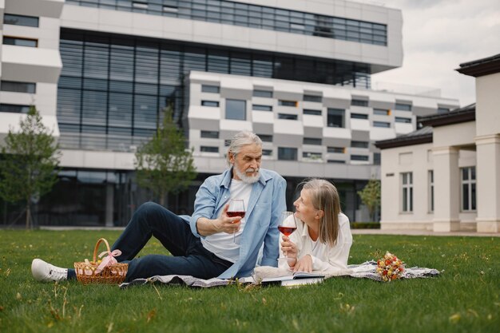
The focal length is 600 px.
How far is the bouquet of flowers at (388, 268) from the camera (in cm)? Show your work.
Opposite edges: (380, 258), (399, 278)
True size ≈ 26.8 cm
Apparent size = √((399 − 380)² + (278 − 258)²) = 28 px
Depth = focal length × true size / apparent size = 600 × 26.8 / 28 = 574.3 cm
